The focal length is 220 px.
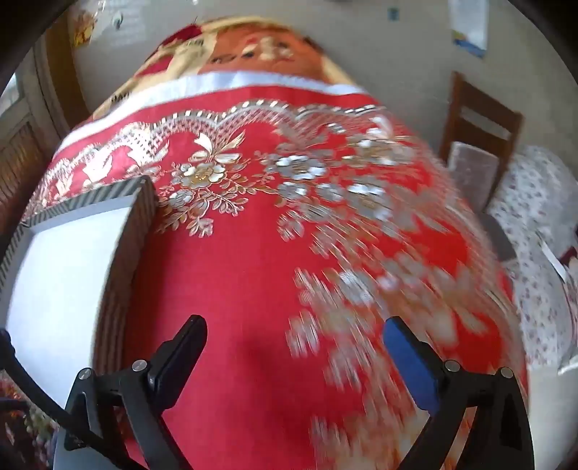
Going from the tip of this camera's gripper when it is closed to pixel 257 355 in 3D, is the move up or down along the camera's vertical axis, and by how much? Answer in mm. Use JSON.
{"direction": "down", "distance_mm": 25}

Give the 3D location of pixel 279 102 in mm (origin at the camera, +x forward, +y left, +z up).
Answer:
(261, 17, 217)

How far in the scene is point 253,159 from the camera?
232 mm

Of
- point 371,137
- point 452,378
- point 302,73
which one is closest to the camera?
point 452,378

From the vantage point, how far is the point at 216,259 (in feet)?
0.54

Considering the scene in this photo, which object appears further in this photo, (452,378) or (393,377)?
(393,377)

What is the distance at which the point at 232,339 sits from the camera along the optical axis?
133 mm

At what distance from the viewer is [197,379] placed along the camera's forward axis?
117mm

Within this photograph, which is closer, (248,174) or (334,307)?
(334,307)

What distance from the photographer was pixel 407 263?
0.540 feet

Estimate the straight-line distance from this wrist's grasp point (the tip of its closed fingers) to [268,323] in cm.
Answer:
1.9

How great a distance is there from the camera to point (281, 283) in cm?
15.5

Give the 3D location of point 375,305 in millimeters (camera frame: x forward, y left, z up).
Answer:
(146, -59, -34)

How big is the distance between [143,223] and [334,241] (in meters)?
0.17

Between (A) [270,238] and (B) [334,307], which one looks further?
(A) [270,238]

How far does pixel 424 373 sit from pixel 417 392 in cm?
1.0

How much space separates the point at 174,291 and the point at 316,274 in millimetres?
107

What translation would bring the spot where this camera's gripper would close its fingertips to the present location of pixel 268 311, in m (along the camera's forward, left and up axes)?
(0.014, 0.016, 0.000)

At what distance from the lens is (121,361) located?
11.4 cm

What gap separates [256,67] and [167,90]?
0.16 meters

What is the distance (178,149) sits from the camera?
24.5 cm

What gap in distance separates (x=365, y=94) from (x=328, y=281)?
329 millimetres

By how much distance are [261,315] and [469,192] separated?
2.823 ft

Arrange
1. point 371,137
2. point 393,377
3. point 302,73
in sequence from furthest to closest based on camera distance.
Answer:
1. point 302,73
2. point 371,137
3. point 393,377

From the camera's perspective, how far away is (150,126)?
24.4cm

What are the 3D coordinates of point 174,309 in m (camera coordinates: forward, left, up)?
(0.142, 0.084, -0.038)

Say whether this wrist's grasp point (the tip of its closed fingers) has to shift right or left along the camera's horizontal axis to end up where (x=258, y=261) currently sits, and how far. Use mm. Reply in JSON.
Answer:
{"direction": "left", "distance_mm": 25}
